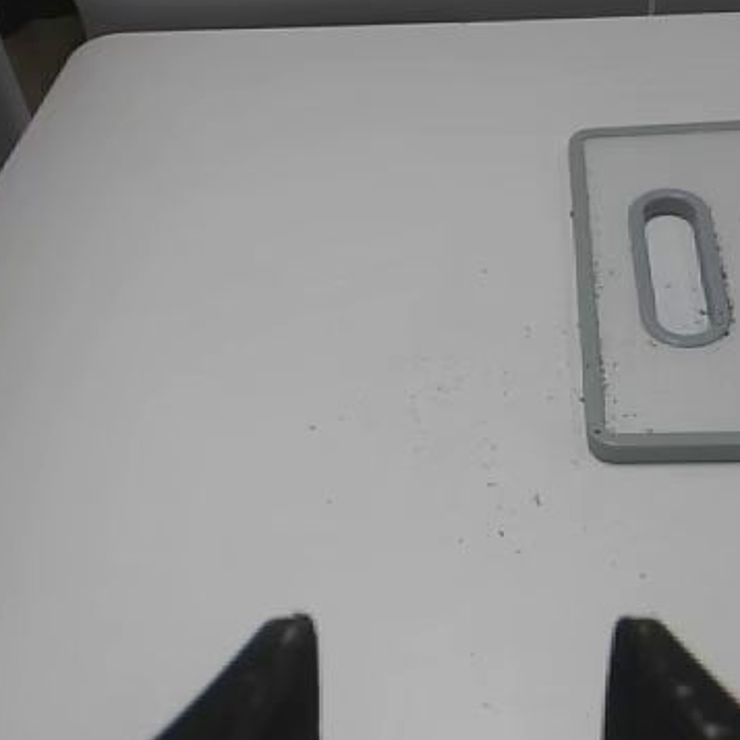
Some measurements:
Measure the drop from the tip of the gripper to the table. 22.3 centimetres
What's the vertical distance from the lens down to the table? 33.6 centimetres
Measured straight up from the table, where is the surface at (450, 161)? 0.0 centimetres
